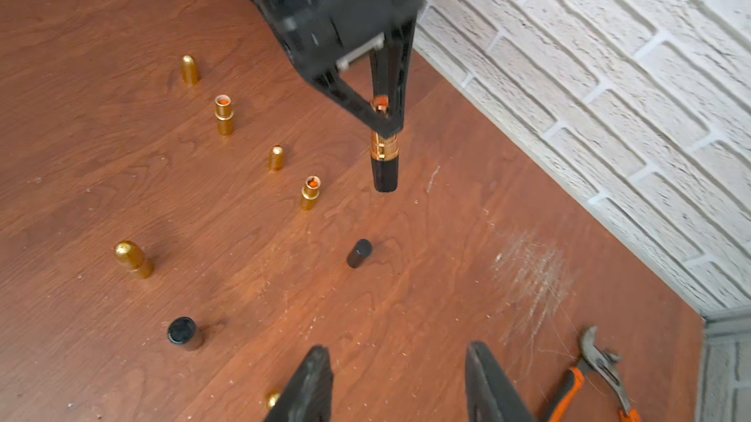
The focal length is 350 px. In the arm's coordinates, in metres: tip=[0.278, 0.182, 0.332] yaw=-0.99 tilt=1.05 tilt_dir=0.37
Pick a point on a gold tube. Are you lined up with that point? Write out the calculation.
Gold tube: at (131, 256)
Spot straight below the gripper: (292, 386)
Gap right in the image ≈ -0.158 m
Gap up in the image ≈ 0.088 m
Image right, in the arm's axes = (cos(yaw), sin(yaw)) = (cos(-0.99), sin(-0.99)) = (0.549, -0.836)
Image up, in the arm's axes = (-sin(yaw), cos(yaw)) = (0.836, 0.549)
Move = gap right · image right + gap up · image up = -0.158 · (0.549, -0.836) + 0.088 · (0.836, 0.549) = (-0.013, 0.180) m
Goal = tip + move = (0.278, 0.182) + (-0.013, 0.180) = (0.265, 0.362) m
Length of the move = √((-0.013)² + 0.180²) = 0.180 m
Lined up (within 0.02 m)? 0.180 ≥ 0.02, so no
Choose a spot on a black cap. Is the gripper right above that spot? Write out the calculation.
Black cap: at (362, 250)
Spot straight below the gripper: (292, 386)
Gap right in the image ≈ 0.051 m
Gap up in the image ≈ 0.125 m
Image right, in the arm's axes = (cos(yaw), sin(yaw)) = (cos(-0.99), sin(-0.99)) = (0.549, -0.836)
Image up, in the arm's axes = (-sin(yaw), cos(yaw)) = (0.836, 0.549)
Move = gap right · image right + gap up · image up = 0.051 · (0.549, -0.836) + 0.125 · (0.836, 0.549) = (0.132, 0.026) m
Goal = tip + move = (0.278, 0.182) + (0.132, 0.026) = (0.410, 0.208) m
Length of the move = √(0.132² + 0.026²) = 0.135 m
Lined up (within 0.02 m)? 0.135 ≥ 0.02, so no
